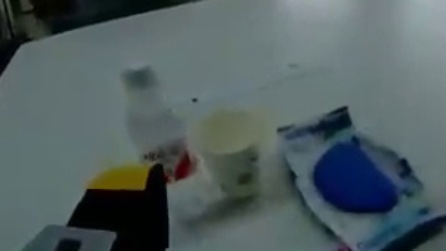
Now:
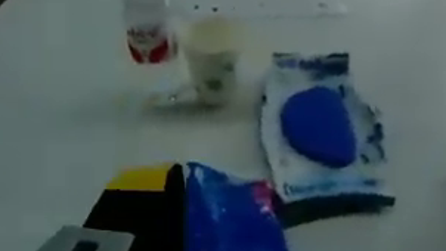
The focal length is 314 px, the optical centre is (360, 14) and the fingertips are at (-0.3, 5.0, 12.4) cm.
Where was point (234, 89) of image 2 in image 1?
[259, 175]
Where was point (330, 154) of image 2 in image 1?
[377, 202]
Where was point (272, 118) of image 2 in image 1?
[310, 190]
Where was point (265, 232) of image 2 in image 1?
out of view
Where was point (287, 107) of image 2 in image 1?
[317, 175]
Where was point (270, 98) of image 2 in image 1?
[298, 172]
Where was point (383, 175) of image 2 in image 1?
[430, 200]
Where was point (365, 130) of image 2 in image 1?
[394, 169]
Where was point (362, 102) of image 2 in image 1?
[378, 145]
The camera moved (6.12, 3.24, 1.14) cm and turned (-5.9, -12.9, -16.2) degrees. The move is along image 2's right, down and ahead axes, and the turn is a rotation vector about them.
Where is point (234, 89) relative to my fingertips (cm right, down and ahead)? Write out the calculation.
Match in image 1: (259, 175)
Lens distortion: too large to triangulate
Depth by eye ≈ 32.3 cm
Right of the camera ≈ -14.2 cm
Down from the camera ≈ 8.3 cm
From the fingertips = (right, down, depth) - fingertips = (-14.2, 8.3, 32.3) - (-0.3, 5.0, 12.4) = (-13.9, 3.3, 19.9) cm
Would closing now pinch that exact spot? no
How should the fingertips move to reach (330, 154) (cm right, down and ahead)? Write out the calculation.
Match in image 1: (377, 202)
Lens distortion: significant, but it mostly cancels in the depth
Without the rotation = (377, 202) rotated by (5.9, 12.9, 16.2) degrees = (398, 171)
Disparity in x = 398 - 330 = 68 px
Pixels from centre = 398 - 360 = 38 px
Depth = (focal length × move right - pixels from centre × move ahead) / disparity = (314 × 6.12 - 38 × 1.14) / 68 = (1921.68 - 43.32) / 68 = 1878.36 / 68 = 27.6 cm
Right of the camera ≈ -2.9 cm
Down from the camera ≈ 13.2 cm
From the fingertips = (right, down, depth) - fingertips = (-2.9, 13.2, 27.6) - (-0.3, 5.0, 12.4) = (-2.6, 8.2, 15.2) cm
Would closing now pinch that exact spot? no
